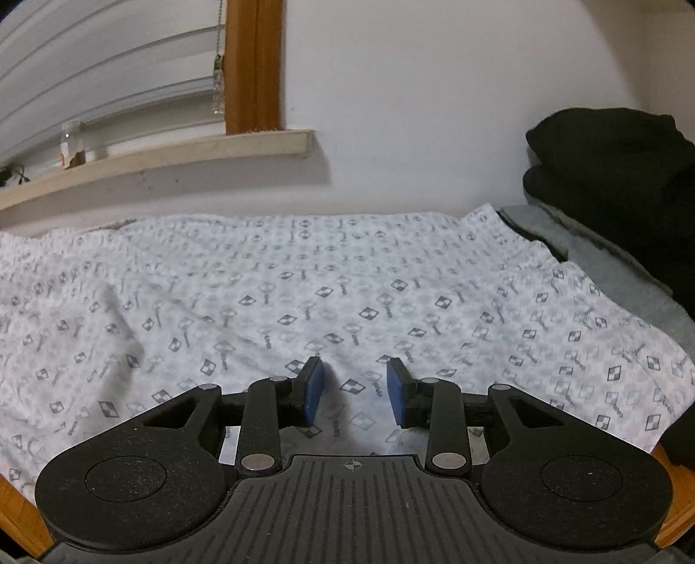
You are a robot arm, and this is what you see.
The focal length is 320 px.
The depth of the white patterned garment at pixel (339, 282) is 26 cm.
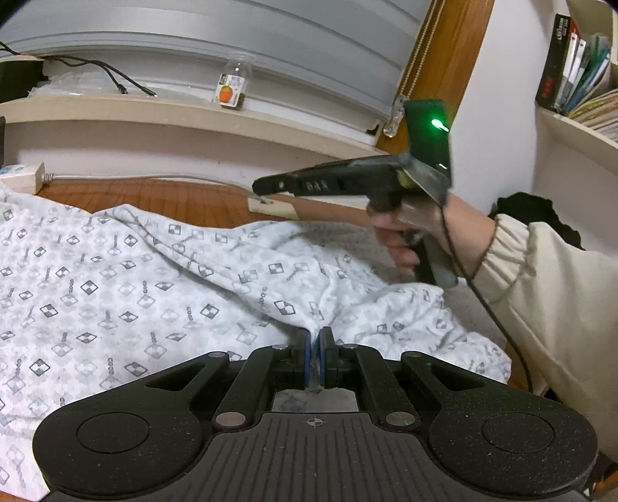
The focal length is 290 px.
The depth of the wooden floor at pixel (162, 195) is 31 cm.
